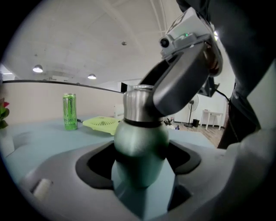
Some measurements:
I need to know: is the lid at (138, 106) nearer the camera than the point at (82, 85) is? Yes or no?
yes

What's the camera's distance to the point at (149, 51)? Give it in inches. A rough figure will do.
110 inches

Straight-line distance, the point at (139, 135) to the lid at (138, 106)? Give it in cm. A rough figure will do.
3 centimeters

